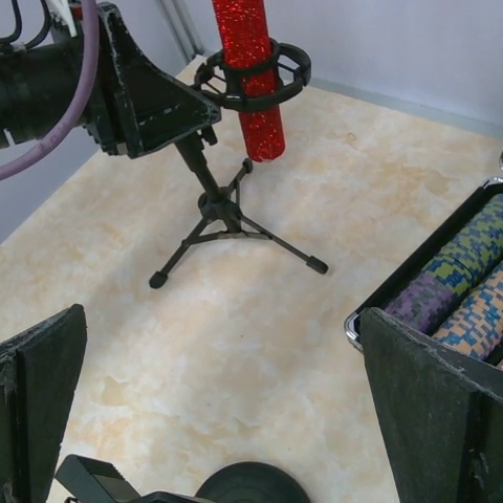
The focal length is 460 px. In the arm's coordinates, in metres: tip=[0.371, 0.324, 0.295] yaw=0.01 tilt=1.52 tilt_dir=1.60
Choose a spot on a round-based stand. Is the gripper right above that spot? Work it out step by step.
Round-based stand: pixel (248, 482)
Where the gripper would land: (331, 480)
Gap right in the picture ~ -0.066 m
Gap up in the picture ~ 0.001 m
Picture right, in the arm's axes = (cos(yaw), sin(yaw)) = (cos(0.01), sin(0.01)) = (1.000, 0.010)
Picture up, in the arm's axes = (-sin(yaw), cos(yaw)) = (-0.010, 1.000)
Move = gap right * picture right + gap up * picture up = -0.066 * (1.000, 0.010) + 0.001 * (-0.010, 1.000) = (-0.066, 0.000) m
Goal = tip + move = (0.371, 0.324) + (-0.066, 0.000) = (0.305, 0.324) m
Distance to move = sqrt((-0.066)**2 + 0.000**2) = 0.066 m
Lined up (within 0.02 m)? 0.066 >= 0.02, so no
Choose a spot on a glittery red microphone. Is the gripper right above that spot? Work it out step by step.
Glittery red microphone: pixel (242, 21)
Where the gripper would land: (331, 480)
Gap right in the picture ~ 0.003 m
Gap up in the picture ~ 0.252 m
Picture right, in the arm's axes = (cos(yaw), sin(yaw)) = (cos(0.01), sin(0.01)) = (1.000, 0.010)
Picture up, in the arm's axes = (-sin(yaw), cos(yaw)) = (-0.010, 1.000)
Move = gap right * picture right + gap up * picture up = 0.003 * (1.000, 0.010) + 0.252 * (-0.010, 1.000) = (0.000, 0.252) m
Goal = tip + move = (0.371, 0.324) + (0.000, 0.252) = (0.371, 0.576) m
Distance to move = sqrt(0.000**2 + 0.252**2) = 0.252 m
Lined up (within 0.02 m)? 0.252 >= 0.02, so no
